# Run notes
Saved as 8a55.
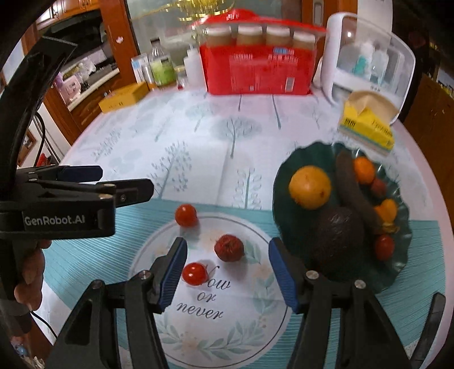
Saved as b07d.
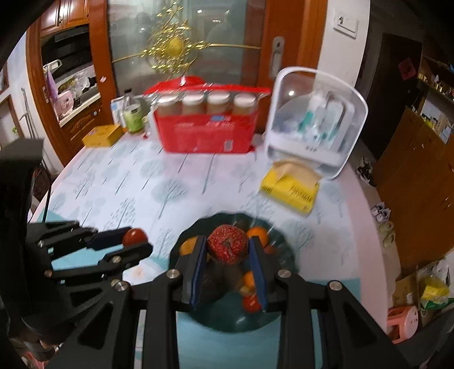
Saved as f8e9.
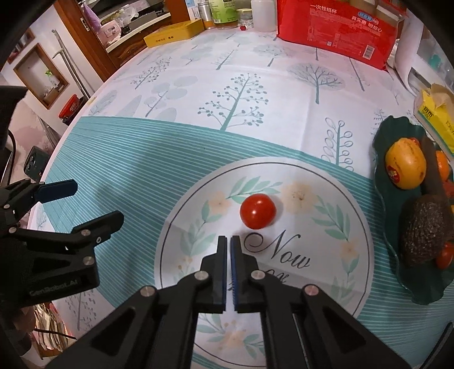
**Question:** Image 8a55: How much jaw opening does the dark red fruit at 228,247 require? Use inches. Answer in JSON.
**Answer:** {"value_in": 1.3}

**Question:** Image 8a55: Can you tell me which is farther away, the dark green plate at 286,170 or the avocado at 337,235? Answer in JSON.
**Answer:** {"value": "dark green plate"}

